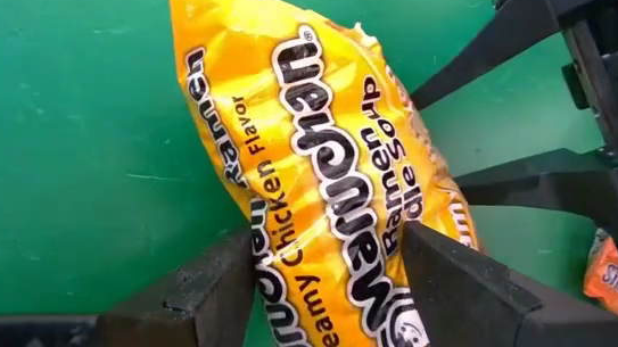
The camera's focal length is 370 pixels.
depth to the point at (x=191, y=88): 3.7in
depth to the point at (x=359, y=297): 3.7in
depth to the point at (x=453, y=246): 3.4in
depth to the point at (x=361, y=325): 3.7in
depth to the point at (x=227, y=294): 2.9in
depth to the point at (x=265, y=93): 3.8in
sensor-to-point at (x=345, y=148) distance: 3.9in
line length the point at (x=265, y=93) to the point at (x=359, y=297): 2.3in
